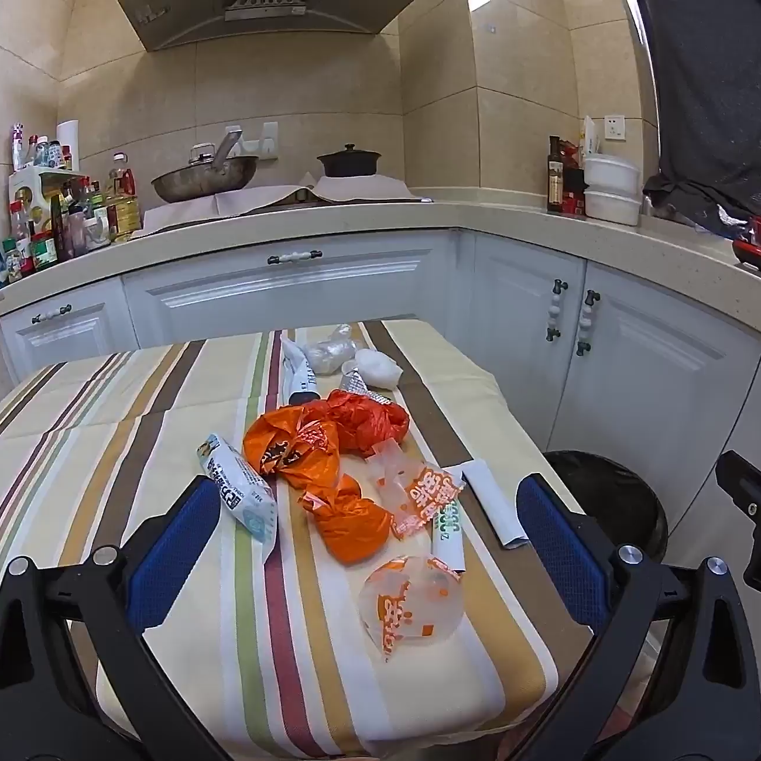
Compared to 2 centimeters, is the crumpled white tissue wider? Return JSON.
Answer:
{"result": true}
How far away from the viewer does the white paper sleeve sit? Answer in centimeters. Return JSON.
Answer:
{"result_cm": 23.5}
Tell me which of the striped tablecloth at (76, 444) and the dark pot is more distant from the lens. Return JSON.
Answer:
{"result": "dark pot"}
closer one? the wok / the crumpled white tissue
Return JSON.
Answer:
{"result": "crumpled white tissue"}
